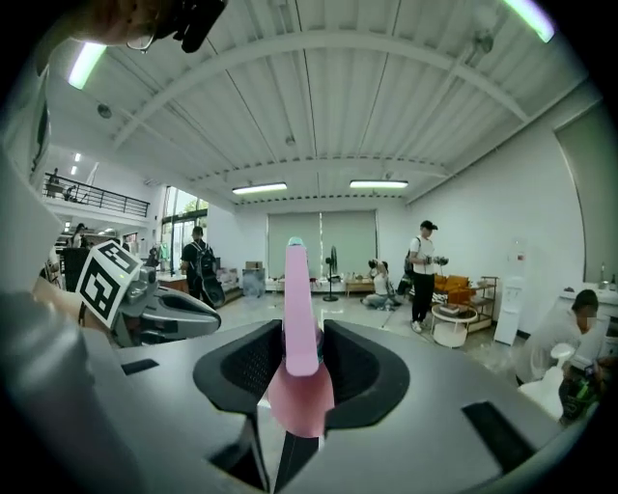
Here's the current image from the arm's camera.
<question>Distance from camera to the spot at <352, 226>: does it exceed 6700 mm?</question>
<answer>No</answer>
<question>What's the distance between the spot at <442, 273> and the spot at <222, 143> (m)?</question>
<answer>4.780 m</answer>
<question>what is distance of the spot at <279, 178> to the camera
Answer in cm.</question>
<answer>295.3 cm</answer>
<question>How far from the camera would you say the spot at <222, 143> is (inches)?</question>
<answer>68.1 in</answer>
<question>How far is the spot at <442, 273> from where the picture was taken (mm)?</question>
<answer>2504 mm</answer>
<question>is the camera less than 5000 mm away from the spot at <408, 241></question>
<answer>Yes</answer>
